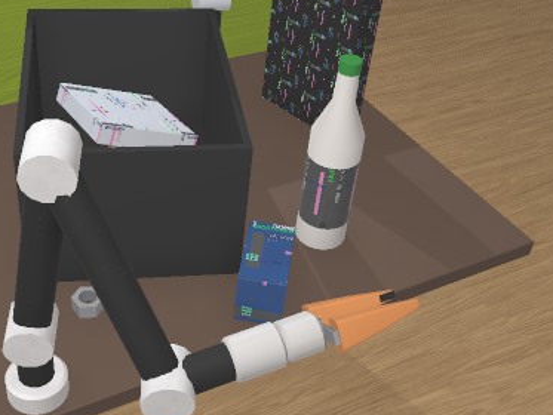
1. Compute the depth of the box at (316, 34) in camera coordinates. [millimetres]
1428 millimetres
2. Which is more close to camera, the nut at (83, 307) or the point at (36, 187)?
the point at (36, 187)
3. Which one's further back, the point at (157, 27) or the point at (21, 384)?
the point at (157, 27)
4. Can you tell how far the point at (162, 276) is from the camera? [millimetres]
1183 millimetres
